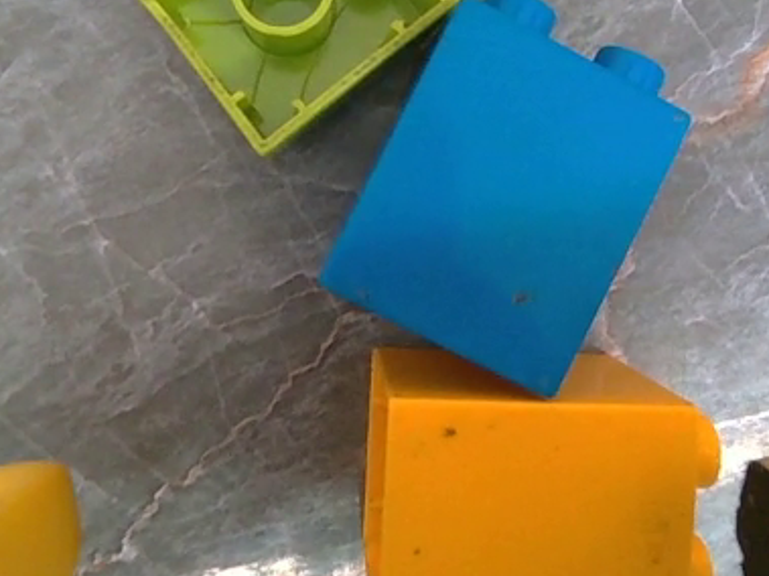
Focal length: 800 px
Q1. With y measured upward from the image's bottom edge, is the y of the blue brick seen at (510, 216) less than the y of the orange brick seen at (530, 530)?
[1] no [2] yes
A1. [1] no

Q2. To group a napkin with the blue brick seen at (510, 216), which side of the photo, right or left, should it be placed on?
[1] left [2] right
A2. [2] right

Q3. Suppose the photo fades out column by column, beginning on the right. Is the orange brick seen at (530, 530) gone before the middle of the picture?
[1] no [2] yes
A3. [2] yes

